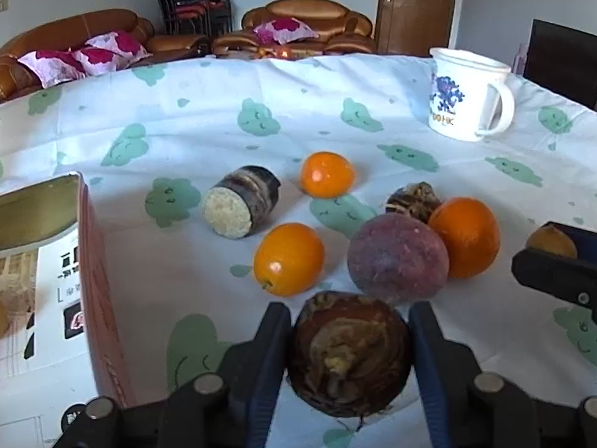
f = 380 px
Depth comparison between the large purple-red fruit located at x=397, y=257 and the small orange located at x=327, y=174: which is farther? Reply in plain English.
The small orange, I'd say.
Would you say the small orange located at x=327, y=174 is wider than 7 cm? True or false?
false
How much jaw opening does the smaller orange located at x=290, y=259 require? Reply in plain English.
My estimate is 3.6 cm.
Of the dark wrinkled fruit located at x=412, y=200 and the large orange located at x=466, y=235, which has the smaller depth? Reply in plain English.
The large orange is closer to the camera.
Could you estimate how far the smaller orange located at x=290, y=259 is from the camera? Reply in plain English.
Its depth is about 18.2 cm.
